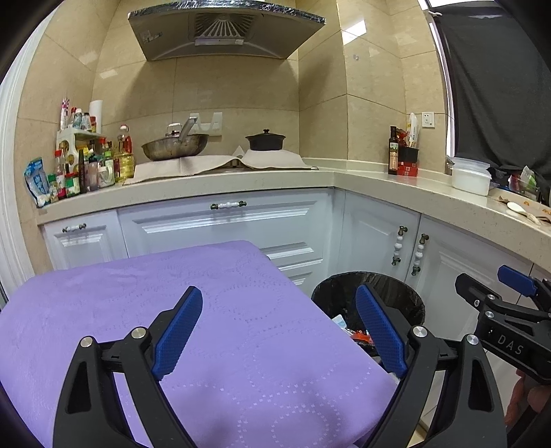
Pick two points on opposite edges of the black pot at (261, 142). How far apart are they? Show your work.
True size ≈ 16.6 cm
Edges: (248, 140), (284, 139)
Apparent size = sqrt((284 - 248)^2 + (140 - 139)^2) = 36 px
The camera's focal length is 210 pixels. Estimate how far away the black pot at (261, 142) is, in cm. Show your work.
Distance = focal length * true size / apparent size = 210 * 16.6 / 36 = 96.8 cm
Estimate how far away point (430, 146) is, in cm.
81.9
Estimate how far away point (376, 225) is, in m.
0.626
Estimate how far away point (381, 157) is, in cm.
92.8
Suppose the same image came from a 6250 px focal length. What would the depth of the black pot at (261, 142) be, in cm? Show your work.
Distance = focal length * true size / apparent size = 6250 * 16.6 / 36 = 2881.9 cm
